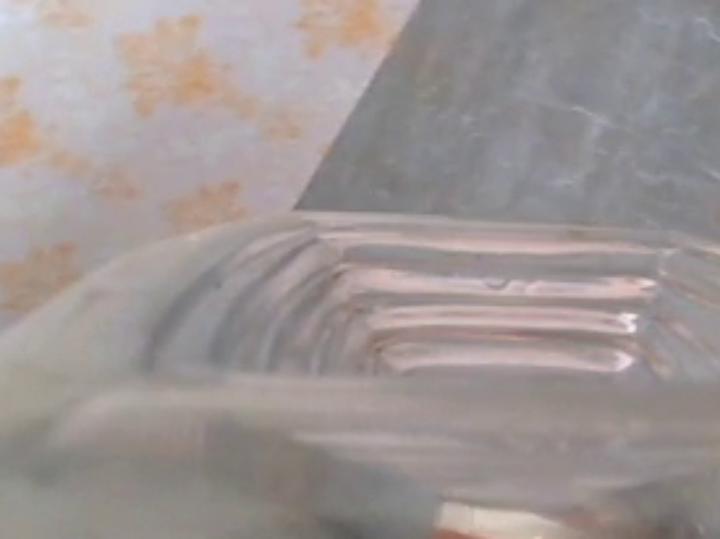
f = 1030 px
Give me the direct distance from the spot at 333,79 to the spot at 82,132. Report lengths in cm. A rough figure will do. Straight-line distance, the spot at 333,79 to the spot at 82,132: 13 centimeters.
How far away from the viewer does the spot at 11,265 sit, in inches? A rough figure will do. Seen from the camera, the spot at 11,265 lies at a depth of 23 inches.
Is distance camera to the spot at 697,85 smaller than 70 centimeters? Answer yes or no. yes
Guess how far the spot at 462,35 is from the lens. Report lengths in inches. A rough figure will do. The z-distance from the camera to the spot at 462,35 is 20 inches.
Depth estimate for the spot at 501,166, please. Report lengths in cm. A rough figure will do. In camera coordinates, the spot at 501,166 has a depth of 43 centimeters.
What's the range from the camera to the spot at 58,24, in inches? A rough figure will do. In camera coordinates, the spot at 58,24 has a depth of 21 inches.
